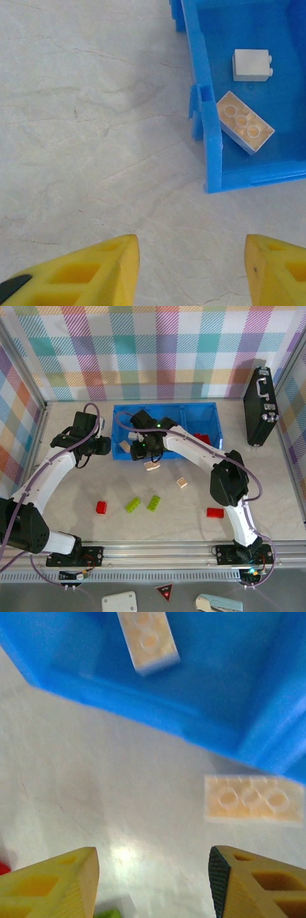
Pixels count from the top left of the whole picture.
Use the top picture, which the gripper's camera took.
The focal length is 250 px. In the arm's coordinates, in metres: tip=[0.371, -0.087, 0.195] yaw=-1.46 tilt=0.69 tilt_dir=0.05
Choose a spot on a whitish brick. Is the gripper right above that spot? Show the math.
Whitish brick: at (251, 65)
Going straight down, the gripper lands at: (182, 226)
Error right in the image ≈ 0.078 m
Error up in the image ≈ 0.173 m
Image right, in the arm's axes = (cos(yaw), sin(yaw)) = (cos(-1.46), sin(-1.46)) = (0.111, -0.994)
Image up, in the arm's axes = (-sin(yaw), cos(yaw)) = (0.994, 0.111)
Move = error right · image right + error up · image up = 0.078 · (0.111, -0.994) + 0.173 · (0.994, 0.111) = (0.181, -0.058) m
New position = tip + move = (0.371, -0.087) + (0.181, -0.058) = (0.552, -0.145) m
Length of the move = √(0.181² + (-0.058)²) = 0.190 m
Lined up (within 0.02 m)? 0.190 ≥ 0.02, so no
